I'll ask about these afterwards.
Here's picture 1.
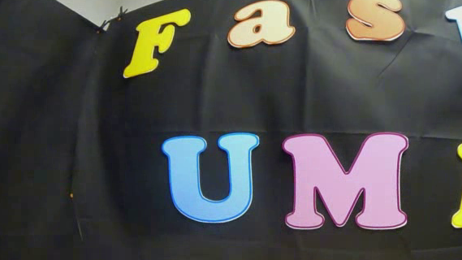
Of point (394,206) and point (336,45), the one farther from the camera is point (336,45).
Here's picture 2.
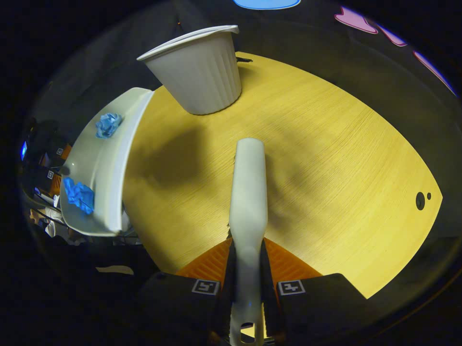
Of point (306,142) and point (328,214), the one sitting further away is point (306,142).
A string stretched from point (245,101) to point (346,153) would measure 20 centimetres.
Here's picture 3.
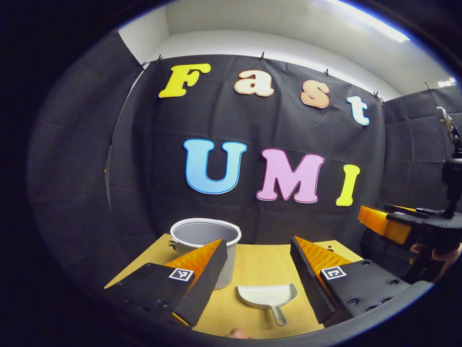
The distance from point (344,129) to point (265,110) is 33 centimetres.
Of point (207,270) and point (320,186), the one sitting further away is point (320,186).
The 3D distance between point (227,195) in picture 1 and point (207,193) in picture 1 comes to 5 centimetres.
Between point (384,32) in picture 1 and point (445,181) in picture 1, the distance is 46 centimetres.
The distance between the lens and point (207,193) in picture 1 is 65 centimetres.
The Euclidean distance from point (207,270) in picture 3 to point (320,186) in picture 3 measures 53 centimetres.
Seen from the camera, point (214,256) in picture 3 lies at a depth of 10 centimetres.
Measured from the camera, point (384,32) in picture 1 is 53 centimetres away.
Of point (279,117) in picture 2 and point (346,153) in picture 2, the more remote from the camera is point (279,117) in picture 2.
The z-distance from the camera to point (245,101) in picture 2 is 26 centimetres.
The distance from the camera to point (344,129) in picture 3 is 46 centimetres.
